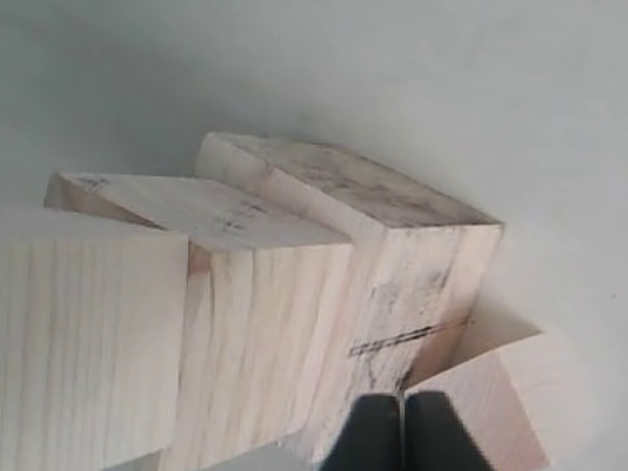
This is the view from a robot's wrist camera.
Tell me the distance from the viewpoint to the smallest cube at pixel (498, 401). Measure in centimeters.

About 25.2 cm

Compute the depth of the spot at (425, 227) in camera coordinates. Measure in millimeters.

About 245 mm

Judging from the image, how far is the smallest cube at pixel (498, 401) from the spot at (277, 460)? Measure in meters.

About 0.137 m

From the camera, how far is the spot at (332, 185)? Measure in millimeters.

About 254 mm

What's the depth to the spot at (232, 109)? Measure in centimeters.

About 36.5 cm

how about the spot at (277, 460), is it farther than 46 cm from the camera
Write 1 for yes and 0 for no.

0

